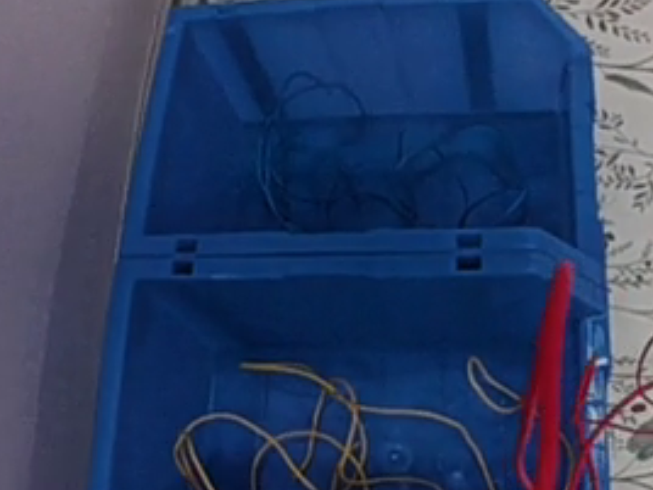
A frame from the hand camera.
How far back from the lens is the spot at (325, 391)? [inches] Tell me briefly.
Answer: The spot at (325, 391) is at a depth of 18.1 inches.
When you look at this photo, can you tell me which of the two, the spot at (84, 305) or the spot at (590, 469), is positioned farther away from the camera that took it? Use a full sentence.
Answer: Between the spot at (84, 305) and the spot at (590, 469), the one lying at greater depth is the spot at (84, 305).
Report the point-to-point distance between the spot at (510, 296) and the spot at (266, 47). [inches] Use a full sentence.
Answer: The Euclidean distance from the spot at (510, 296) to the spot at (266, 47) measures 8.0 inches.
farther from camera: the spot at (510, 296) or the spot at (412, 152)? Use a full sentence.
Answer: Between the spot at (510, 296) and the spot at (412, 152), the object deeper in the scene is the spot at (412, 152).
distance from camera to the spot at (266, 47)? [inches] Use a full sentence.
Answer: Looking through the camera, the spot at (266, 47) is about 18.5 inches away.
How far is the spot at (590, 469) to the spot at (84, 305)? [inches] Use a full sentence.
Answer: As the crow flies, the spot at (590, 469) to the spot at (84, 305) is 13.3 inches.
At what distance from the camera does the spot at (113, 442) appear? [inches] Tell me briefly.
Answer: The spot at (113, 442) is at a depth of 14.4 inches.
